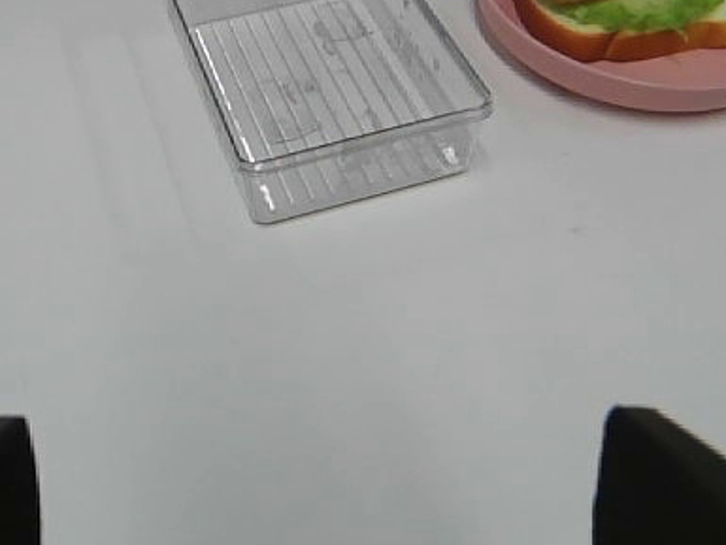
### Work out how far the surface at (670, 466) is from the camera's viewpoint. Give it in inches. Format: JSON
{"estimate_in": 4.0}

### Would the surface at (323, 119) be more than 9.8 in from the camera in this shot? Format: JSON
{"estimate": true}

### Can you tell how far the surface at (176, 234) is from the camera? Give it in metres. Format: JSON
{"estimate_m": 0.468}

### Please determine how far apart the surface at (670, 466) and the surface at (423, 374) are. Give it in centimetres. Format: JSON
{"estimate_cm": 32.0}

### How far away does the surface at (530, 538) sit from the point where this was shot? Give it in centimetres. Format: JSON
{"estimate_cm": 37.6}

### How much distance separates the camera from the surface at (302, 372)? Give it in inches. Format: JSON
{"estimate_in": 16.5}

